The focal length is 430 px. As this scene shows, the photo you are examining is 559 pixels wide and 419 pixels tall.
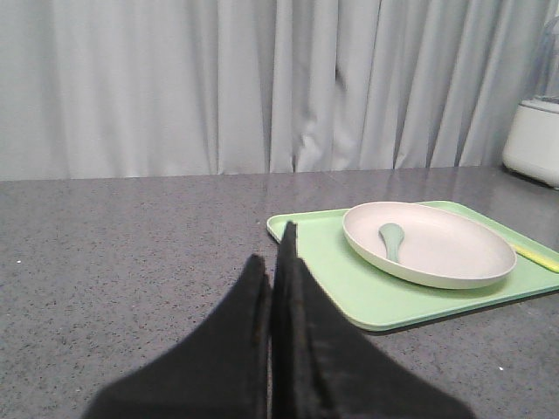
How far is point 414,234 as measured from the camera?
2.119 feet

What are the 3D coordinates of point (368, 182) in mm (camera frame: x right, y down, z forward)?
(183, -15, 893)

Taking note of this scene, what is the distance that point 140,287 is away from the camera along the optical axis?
468mm

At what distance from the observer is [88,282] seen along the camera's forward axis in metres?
0.471

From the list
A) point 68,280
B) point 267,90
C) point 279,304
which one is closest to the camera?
point 279,304

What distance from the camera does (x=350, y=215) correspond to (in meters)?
0.629

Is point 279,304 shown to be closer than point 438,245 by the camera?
Yes

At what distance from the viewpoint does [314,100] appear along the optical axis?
87.5 centimetres

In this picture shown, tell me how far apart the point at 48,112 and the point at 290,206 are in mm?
430

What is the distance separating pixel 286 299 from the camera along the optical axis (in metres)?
0.102

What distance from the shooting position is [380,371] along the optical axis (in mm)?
67

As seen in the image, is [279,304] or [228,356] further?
[279,304]

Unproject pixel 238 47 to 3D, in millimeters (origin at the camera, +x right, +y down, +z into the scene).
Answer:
(-75, -255, 767)

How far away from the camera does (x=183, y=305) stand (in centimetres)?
44.5

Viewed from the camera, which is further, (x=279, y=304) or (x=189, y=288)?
(x=189, y=288)

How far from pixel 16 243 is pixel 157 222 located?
0.175 m

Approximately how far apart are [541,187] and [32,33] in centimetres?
103.6

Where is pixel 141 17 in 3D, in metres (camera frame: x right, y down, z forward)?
(-0.228, -0.284, 0.708)

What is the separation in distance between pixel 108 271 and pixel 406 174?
0.699 meters

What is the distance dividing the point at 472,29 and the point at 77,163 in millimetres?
851

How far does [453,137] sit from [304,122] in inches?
15.70

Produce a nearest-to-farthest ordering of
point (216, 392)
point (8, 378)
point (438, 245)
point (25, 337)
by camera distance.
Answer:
point (216, 392) < point (8, 378) < point (25, 337) < point (438, 245)

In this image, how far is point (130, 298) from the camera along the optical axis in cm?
44.8
